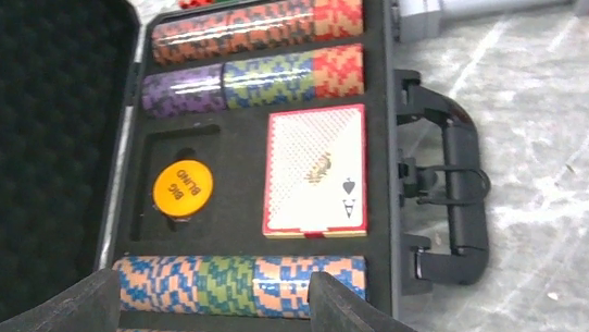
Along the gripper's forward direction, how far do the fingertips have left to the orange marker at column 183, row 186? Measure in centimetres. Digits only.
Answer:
17.7
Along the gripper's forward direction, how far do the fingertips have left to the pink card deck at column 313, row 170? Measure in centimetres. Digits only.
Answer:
14.7
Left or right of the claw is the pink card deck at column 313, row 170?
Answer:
right
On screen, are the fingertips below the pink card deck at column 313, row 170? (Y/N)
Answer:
Y
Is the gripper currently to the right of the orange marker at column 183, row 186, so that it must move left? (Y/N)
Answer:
Y
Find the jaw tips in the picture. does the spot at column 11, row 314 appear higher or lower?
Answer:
lower
